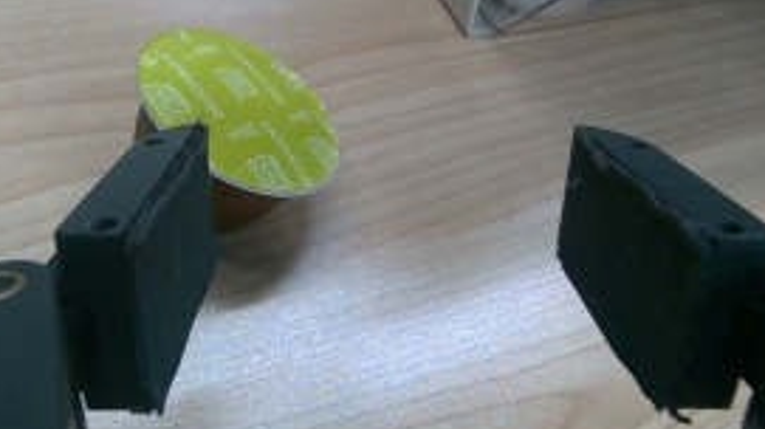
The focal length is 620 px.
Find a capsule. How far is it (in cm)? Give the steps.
Location: (238, 131)
Edge pixels: (158, 40), (298, 195)
Apparent size = sqrt((298 - 158)^2 + (195 - 40)^2) = 209 px
Actual size ≈ 4.9 cm
Depth = focal length * actual size / apparent size = 620 * 4.9 / 209 = 14.5 cm
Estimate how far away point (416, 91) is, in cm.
21.2
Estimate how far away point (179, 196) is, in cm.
8.7
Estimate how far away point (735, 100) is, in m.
0.245
